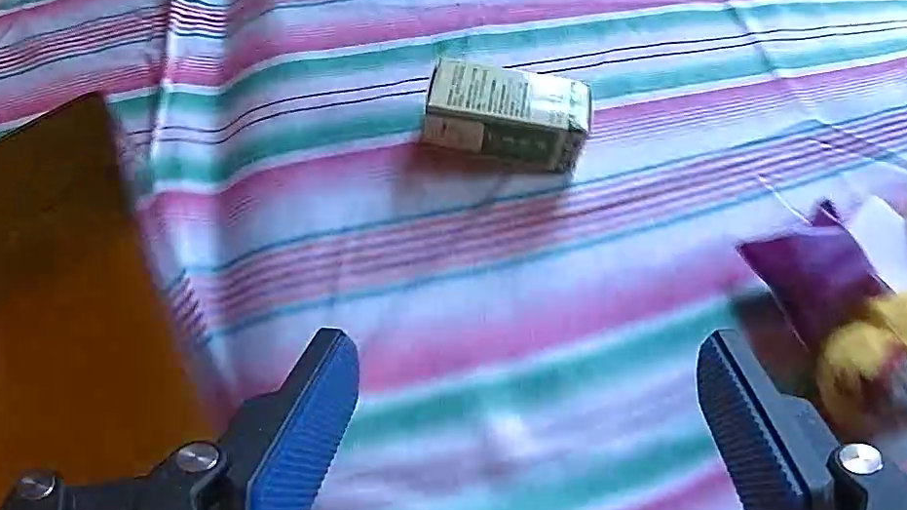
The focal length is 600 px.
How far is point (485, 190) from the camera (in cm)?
26.6
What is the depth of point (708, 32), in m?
0.356
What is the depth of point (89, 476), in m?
0.166
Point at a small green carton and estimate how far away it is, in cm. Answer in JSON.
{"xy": [507, 116], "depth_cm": 25.4}
